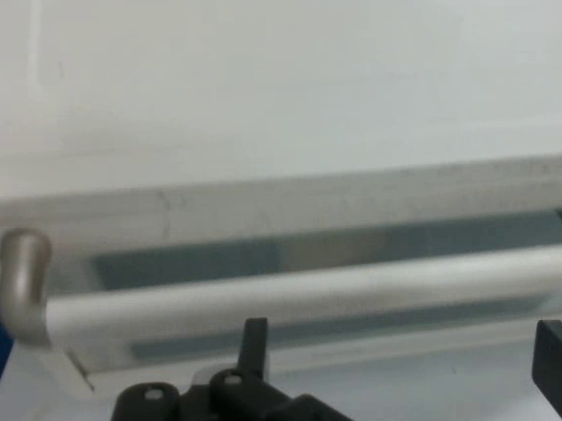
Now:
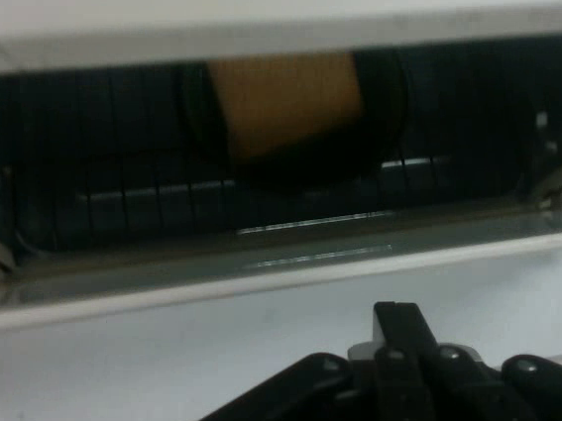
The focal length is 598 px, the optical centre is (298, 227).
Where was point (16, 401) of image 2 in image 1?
out of view
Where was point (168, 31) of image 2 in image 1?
[267, 181]
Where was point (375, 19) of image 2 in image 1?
[398, 172]
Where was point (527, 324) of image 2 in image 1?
out of view
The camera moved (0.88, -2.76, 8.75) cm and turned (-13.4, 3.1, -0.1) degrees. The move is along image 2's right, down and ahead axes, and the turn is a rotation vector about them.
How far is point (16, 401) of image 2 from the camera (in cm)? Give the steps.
Same point in image 1: out of view, so can't triangulate
Depth by eye ~ 41.4 cm
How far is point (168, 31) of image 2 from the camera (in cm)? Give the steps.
Same point in image 1: (267, 181)
Lens distortion: small
With the camera's turn undone = (267, 181) rotated by (13.4, -3.1, 0.1) degrees = (232, 34)
Parallax in x = 232 - 168 = 64 px
Pixels from centre = 232 - 298 = -66 px
Depth = (focal length * move right - pixels from centre * move ahead) / parallax = (598 * 0.88 - (-66) * 8.75) / 64 = (526.24 - (-577.5)) / 64 = 1103.74 / 64 = 17.2 cm
